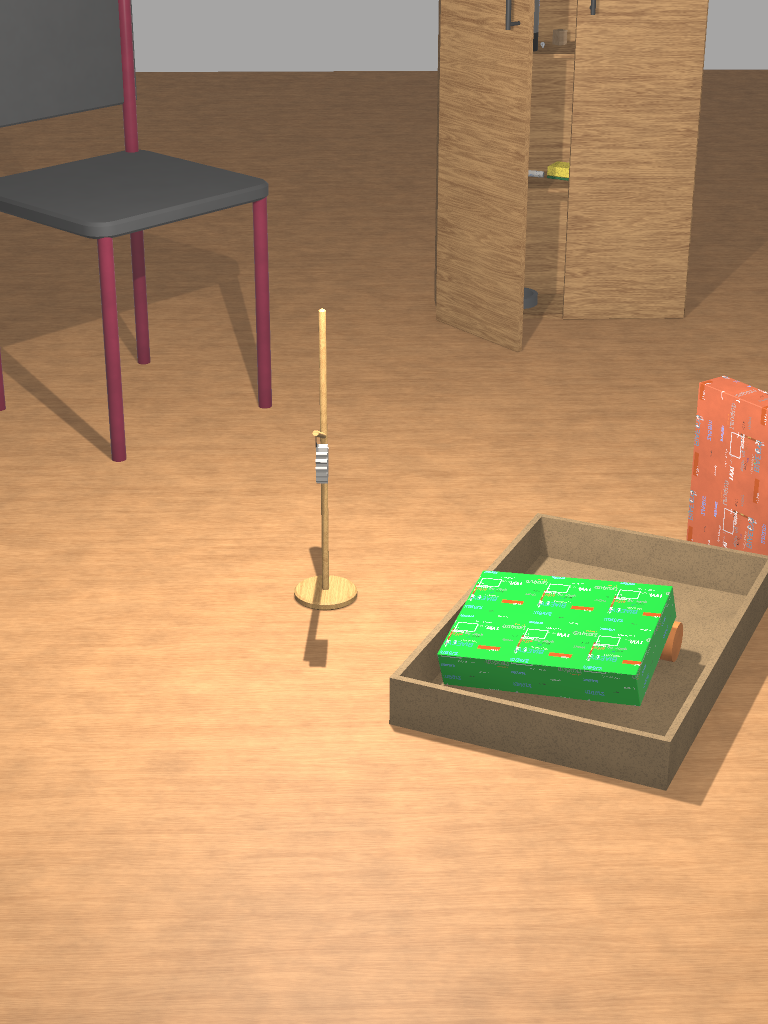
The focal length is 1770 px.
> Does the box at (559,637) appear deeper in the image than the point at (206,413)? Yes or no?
No
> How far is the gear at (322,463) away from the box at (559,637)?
The distance from the gear at (322,463) to the box at (559,637) is 0.42 meters.
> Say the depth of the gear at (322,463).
The gear at (322,463) lies at roughly 2.52 meters from the camera.
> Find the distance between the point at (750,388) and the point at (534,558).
As the crow flies, the point at (750,388) to the point at (534,558) is 0.45 meters.
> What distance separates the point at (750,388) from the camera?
The point at (750,388) has a depth from the camera of 2.83 meters.
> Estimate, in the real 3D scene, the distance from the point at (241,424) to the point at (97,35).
The estimated distance from the point at (97,35) to the point at (241,424) is 0.82 meters.
